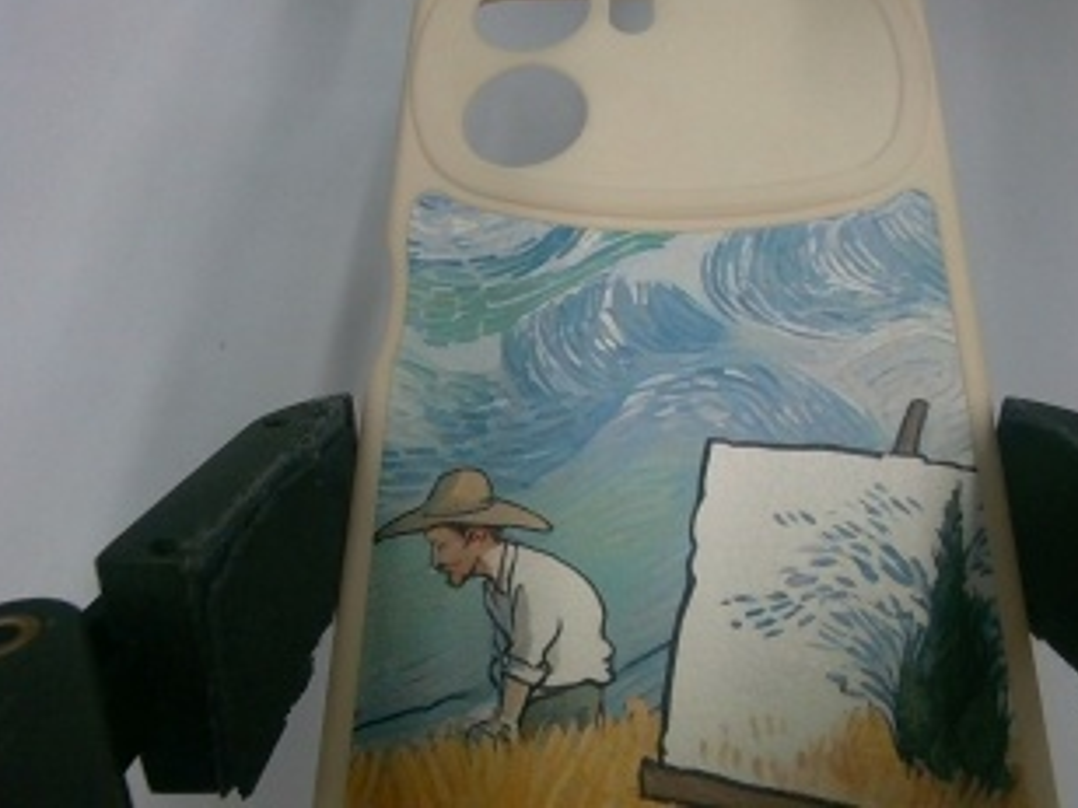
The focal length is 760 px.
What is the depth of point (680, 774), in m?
0.075
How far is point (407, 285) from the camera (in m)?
0.093
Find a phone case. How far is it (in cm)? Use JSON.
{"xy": [684, 606], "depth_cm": 8.0}
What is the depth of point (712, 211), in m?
0.096
